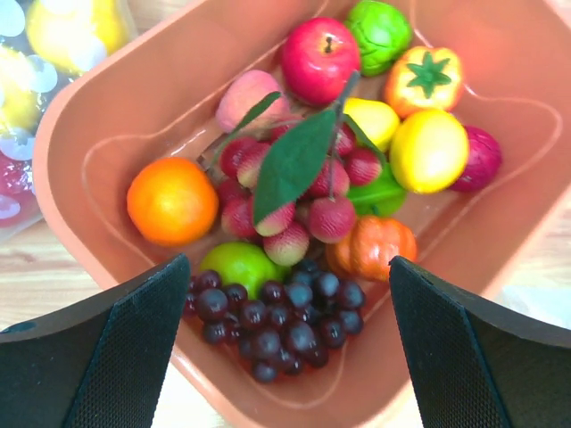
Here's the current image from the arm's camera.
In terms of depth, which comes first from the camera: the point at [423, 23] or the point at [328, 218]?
the point at [328, 218]

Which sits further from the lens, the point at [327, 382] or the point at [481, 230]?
the point at [481, 230]

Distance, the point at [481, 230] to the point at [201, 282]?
Roughly 236 mm.

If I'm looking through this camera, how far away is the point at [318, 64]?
318 mm, roughly.

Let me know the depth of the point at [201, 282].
About 250 mm.

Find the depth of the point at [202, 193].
I'd estimate 282 mm.

